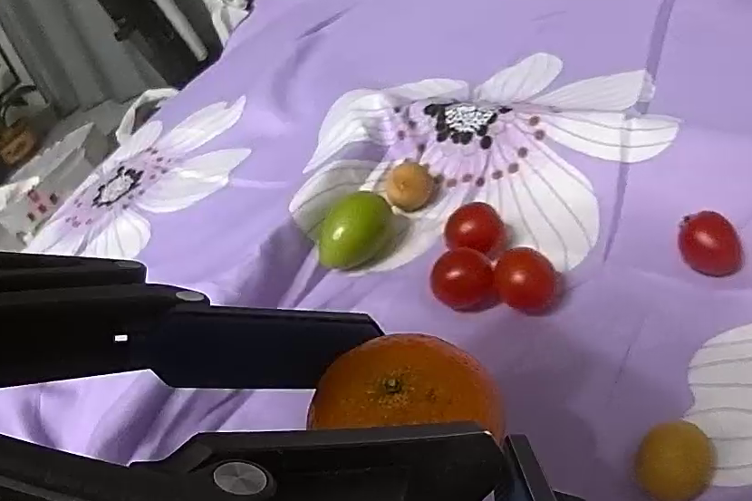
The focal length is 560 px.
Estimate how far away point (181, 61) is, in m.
1.323
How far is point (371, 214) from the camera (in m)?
0.278
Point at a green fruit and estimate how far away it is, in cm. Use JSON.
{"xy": [354, 226], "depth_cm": 27.4}
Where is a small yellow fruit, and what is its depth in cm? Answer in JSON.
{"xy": [677, 454], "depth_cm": 16.0}
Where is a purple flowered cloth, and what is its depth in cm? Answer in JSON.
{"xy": [616, 16], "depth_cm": 41.3}
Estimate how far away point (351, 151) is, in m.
0.316
